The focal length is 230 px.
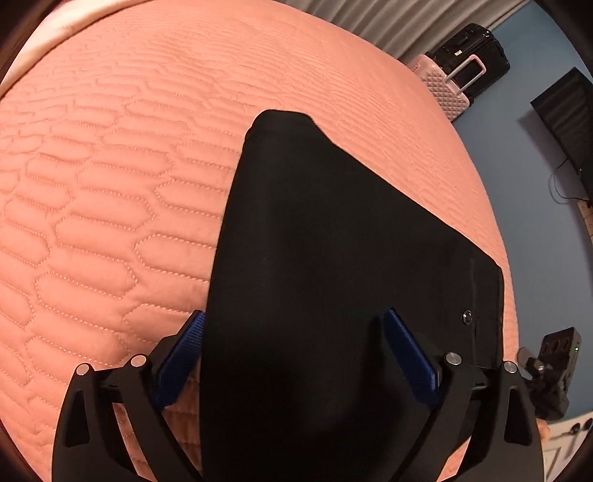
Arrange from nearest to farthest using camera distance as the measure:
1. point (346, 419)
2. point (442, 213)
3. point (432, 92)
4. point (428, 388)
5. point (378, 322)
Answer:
1. point (428, 388)
2. point (346, 419)
3. point (378, 322)
4. point (442, 213)
5. point (432, 92)

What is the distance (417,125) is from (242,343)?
1.565 feet

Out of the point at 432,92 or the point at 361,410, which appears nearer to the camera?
the point at 361,410

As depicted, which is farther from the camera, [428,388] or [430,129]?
[430,129]

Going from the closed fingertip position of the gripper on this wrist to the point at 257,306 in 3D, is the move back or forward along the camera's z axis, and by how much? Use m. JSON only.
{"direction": "back", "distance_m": 0.028}

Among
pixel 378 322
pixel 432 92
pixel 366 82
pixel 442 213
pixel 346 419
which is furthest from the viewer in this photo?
pixel 432 92

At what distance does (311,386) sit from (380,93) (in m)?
0.461

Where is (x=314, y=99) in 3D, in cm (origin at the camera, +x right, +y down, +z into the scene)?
(1.6, -17.3, 21.0)

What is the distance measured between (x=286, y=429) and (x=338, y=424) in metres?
0.029

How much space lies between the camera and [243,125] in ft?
0.499

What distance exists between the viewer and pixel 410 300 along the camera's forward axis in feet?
0.490

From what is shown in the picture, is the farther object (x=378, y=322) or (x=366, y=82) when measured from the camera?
(x=366, y=82)

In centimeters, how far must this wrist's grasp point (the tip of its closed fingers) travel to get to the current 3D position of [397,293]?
6.8

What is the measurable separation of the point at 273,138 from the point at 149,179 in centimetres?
8.6

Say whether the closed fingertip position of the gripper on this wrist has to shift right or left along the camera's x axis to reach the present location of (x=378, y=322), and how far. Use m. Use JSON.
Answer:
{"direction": "right", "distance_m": 0.047}

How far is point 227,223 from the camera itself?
0.117 meters

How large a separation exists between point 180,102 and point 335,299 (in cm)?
18.6

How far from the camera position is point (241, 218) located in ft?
0.385

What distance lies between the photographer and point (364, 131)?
0.752 ft

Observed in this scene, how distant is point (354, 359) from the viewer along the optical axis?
0.112 metres

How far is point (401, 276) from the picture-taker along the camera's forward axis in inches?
6.01

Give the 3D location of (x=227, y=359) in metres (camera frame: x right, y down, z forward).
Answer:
(-0.032, 0.046, 0.090)

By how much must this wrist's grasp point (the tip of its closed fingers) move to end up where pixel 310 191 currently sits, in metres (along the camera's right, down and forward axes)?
(0.007, -0.074, 0.008)

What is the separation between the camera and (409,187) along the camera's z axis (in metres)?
0.231

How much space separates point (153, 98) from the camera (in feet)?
0.401

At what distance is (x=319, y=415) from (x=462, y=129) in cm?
164.7

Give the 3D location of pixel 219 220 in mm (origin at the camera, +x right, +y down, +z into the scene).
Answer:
(-46, -20, 122)
